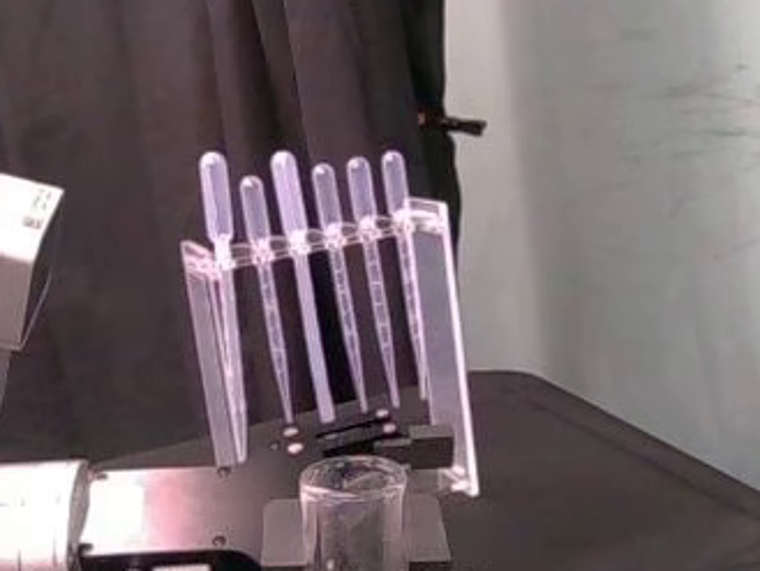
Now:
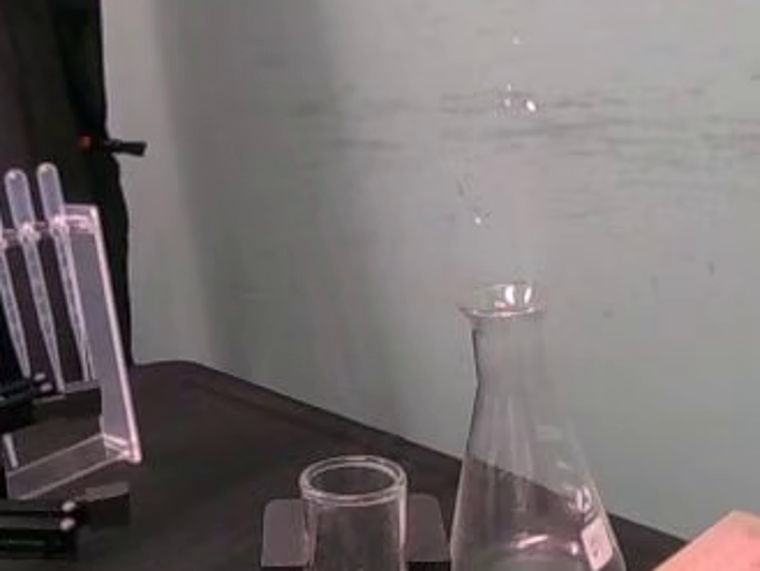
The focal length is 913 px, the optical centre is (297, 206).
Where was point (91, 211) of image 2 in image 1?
[439, 208]
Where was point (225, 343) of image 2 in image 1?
[558, 348]
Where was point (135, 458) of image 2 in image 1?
[471, 491]
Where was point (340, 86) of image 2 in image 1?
[727, 64]
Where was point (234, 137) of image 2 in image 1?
[585, 119]
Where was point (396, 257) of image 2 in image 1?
out of view
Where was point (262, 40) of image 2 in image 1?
[628, 9]
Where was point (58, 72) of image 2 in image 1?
[399, 46]
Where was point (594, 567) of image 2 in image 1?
out of view
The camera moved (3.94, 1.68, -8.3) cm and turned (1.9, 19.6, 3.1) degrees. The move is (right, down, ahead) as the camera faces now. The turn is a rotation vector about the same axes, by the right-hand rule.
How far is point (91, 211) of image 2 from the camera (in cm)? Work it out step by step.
Same point in image 1: (439, 208)
Lens distortion: small
Corrected for the turn = (439, 208) rotated by (-1.9, -19.6, -3.1) degrees = (124, 240)
Disparity in x = 124 − 91 = 33 px
Pixels from centre = 124 − 297 = -173 px
Depth = (focal length × move right − pixels from centre × move ahead) / disparity = (913 × 3.94 − (-173) × (-8.3)) / 33 = (3597.22 − 1435.9) / 33 = 2161.32 / 33 = 65.5 cm
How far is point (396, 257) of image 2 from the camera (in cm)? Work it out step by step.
Same point in image 1: out of view, so can't triangulate
Estimated depth ≈ 102.7 cm
